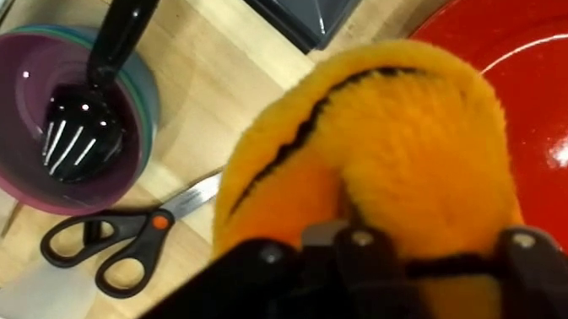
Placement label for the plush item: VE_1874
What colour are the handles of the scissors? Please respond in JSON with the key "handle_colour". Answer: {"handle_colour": "black"}
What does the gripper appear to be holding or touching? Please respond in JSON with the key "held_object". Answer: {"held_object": "fuzzy orange plush item with a black stripe"}
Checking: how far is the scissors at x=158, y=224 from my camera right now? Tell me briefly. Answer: 45.0cm, roughly.
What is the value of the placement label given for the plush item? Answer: VE_1874
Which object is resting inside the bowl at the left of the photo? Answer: A black slotted utensil
